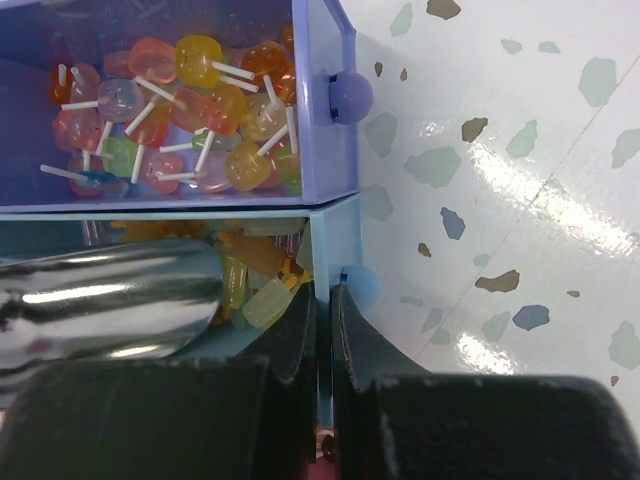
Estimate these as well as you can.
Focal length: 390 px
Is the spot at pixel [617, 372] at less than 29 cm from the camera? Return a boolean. True
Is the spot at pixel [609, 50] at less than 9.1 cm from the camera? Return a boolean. False
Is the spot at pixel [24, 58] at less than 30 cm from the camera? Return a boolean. True
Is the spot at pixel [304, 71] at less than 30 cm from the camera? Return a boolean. True
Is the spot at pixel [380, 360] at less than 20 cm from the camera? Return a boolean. True
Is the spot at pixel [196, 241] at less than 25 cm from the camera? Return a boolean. True
